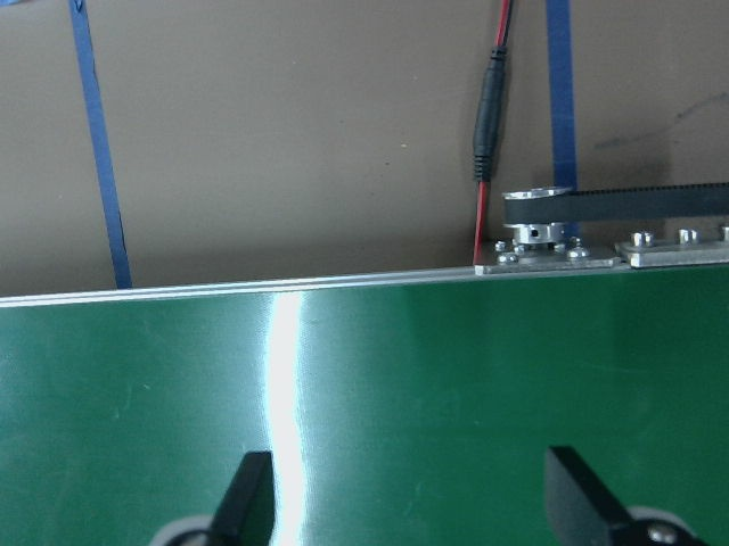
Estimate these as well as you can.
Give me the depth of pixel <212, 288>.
The depth is 0.224 m.

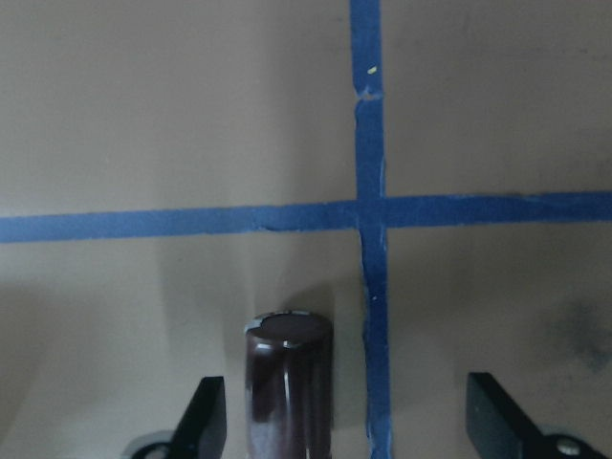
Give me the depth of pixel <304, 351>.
The depth is 0.140 m.

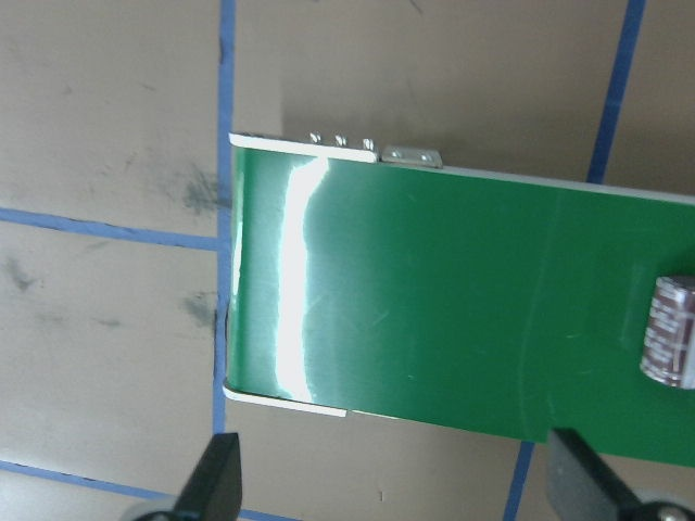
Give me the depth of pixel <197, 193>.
The depth is 0.355 m.

